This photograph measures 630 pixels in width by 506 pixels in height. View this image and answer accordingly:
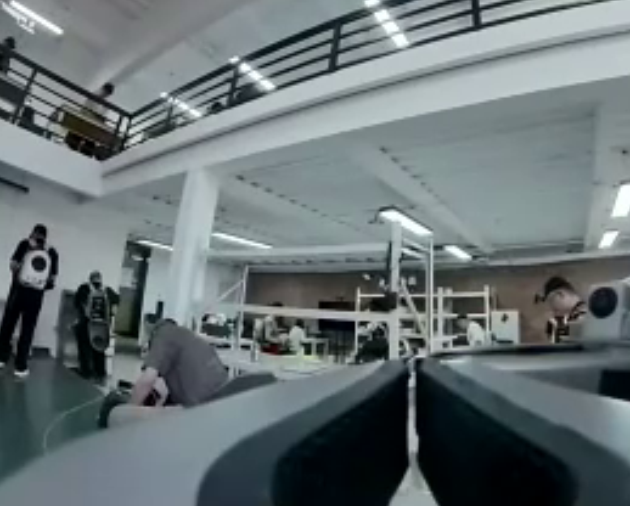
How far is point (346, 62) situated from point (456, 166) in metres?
1.493

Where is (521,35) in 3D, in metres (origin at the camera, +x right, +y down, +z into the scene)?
(1.151, -1.241, 1.625)

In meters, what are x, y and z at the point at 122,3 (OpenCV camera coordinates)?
(-3.920, -4.437, 5.873)

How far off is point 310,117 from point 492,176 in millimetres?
2103

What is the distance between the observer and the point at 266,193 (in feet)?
15.487

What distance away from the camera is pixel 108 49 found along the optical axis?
6903 mm

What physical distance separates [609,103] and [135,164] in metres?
4.851

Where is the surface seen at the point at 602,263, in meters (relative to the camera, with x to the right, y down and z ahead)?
(4.549, 0.370, 4.810)

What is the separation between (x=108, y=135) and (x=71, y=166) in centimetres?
74.8

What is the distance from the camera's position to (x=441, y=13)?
7.760 ft

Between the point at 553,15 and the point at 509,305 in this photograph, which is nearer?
the point at 553,15

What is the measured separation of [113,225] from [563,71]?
6.526m

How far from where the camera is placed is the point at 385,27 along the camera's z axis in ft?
8.785

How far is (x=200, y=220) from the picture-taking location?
11.228 ft

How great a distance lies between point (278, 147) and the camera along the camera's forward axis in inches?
110.64

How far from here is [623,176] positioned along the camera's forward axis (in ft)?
9.426

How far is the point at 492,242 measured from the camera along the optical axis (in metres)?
5.561

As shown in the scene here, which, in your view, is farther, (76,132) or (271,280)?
(271,280)

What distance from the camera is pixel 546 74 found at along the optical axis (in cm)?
158.7

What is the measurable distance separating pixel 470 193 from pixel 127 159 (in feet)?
13.753

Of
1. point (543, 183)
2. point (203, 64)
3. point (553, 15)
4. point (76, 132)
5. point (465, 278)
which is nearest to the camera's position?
point (553, 15)

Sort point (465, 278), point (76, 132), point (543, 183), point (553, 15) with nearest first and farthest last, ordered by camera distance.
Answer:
point (553, 15) < point (543, 183) < point (76, 132) < point (465, 278)

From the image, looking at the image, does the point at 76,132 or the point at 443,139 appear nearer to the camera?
the point at 443,139
